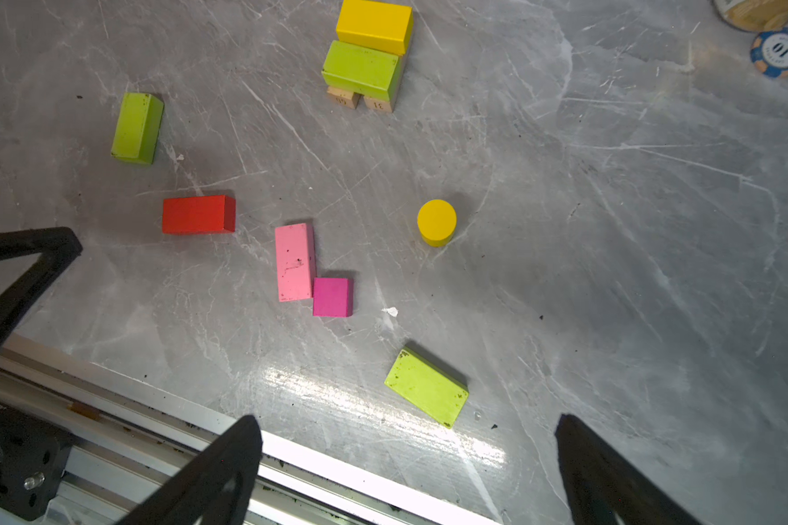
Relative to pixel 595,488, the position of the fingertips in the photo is higher.
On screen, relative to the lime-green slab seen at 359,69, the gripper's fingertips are lower.
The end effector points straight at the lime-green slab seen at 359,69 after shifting 3.6 centimeters left and 10.7 centimeters up.
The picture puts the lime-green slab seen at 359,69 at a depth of 24.8 centimeters.
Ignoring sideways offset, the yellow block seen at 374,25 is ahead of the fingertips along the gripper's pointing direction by 24.6 centimeters.
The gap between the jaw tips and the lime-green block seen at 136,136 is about 35.4 centimeters.
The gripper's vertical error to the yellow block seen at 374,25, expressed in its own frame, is 13.9 centimeters up.
